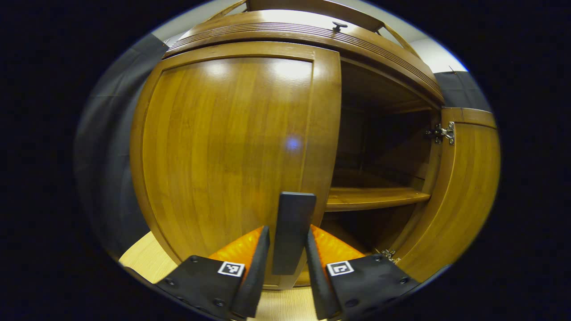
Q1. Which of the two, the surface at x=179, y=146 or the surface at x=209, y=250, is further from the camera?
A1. The surface at x=209, y=250

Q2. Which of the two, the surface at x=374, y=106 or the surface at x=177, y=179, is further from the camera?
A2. The surface at x=374, y=106

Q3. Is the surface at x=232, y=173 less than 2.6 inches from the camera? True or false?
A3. False

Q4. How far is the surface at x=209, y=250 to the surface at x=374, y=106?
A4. Around 21.8 inches

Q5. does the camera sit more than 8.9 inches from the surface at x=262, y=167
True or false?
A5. False

